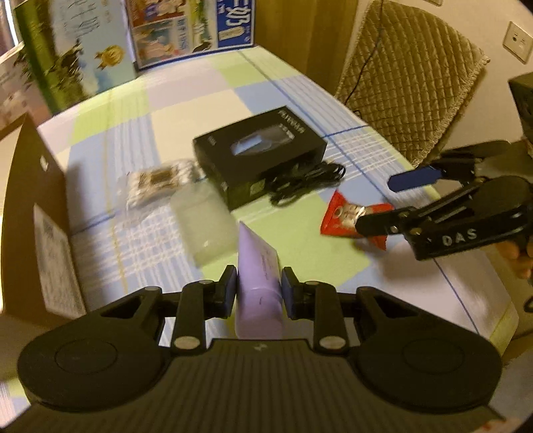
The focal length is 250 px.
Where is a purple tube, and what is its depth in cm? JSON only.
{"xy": [260, 308], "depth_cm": 11.8}
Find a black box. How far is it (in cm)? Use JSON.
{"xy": [245, 154], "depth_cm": 23.7}
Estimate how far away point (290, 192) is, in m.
0.26
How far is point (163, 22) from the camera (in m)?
0.37
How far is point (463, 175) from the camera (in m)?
0.15
